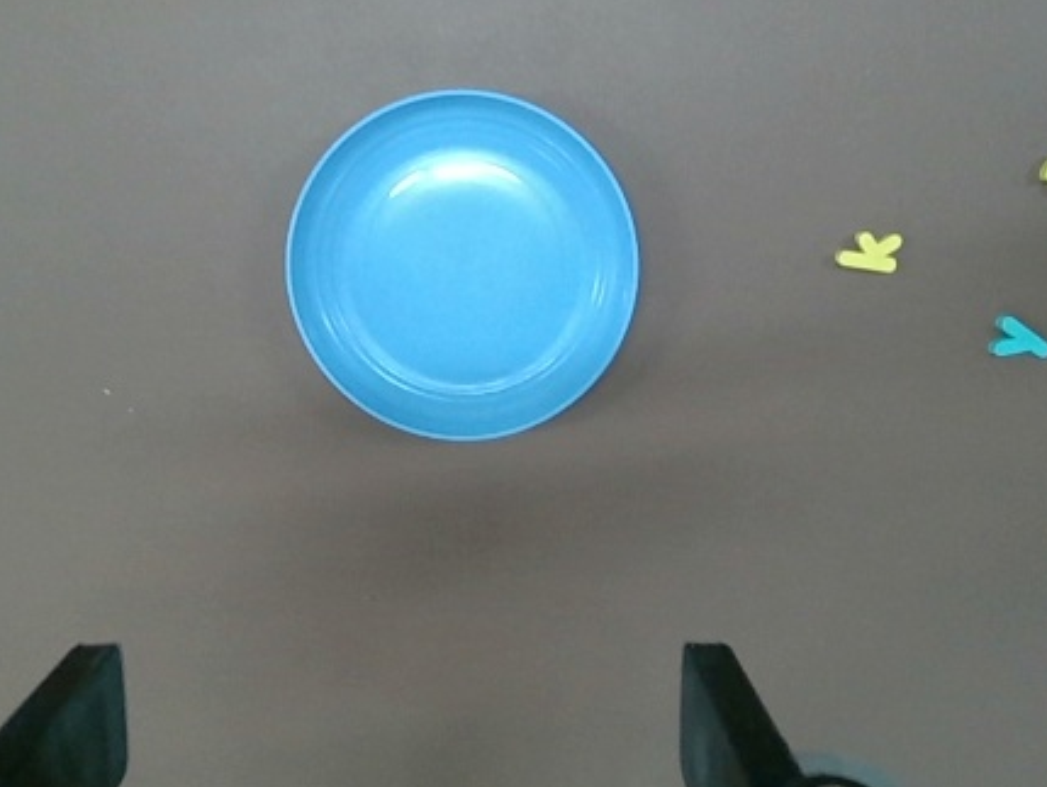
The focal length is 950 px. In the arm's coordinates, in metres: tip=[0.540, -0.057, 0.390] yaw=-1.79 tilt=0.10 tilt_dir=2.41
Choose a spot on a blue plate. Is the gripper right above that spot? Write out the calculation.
Blue plate: pixel (463, 264)
Going straight down, the gripper lands at: (479, 300)
Gap right in the image ≈ -0.009 m
Gap up in the image ≈ 0.021 m
Image right, in the arm's axes = (cos(yaw), sin(yaw)) = (cos(-1.79), sin(-1.79)) = (-0.217, -0.976)
Image up, in the arm's axes = (-sin(yaw), cos(yaw)) = (0.976, -0.217)
Move = gap right × image right + gap up × image up = -0.009 × (-0.217, -0.976) + 0.021 × (0.976, -0.217) = (0.022, 0.004) m
Goal = tip + move = (0.540, -0.057) + (0.022, 0.004) = (0.562, -0.053) m
Distance to move = √(0.022² + 0.004²) = 0.022 m
Lined up (within 0.02 m)? 0.022 ≥ 0.02, so no
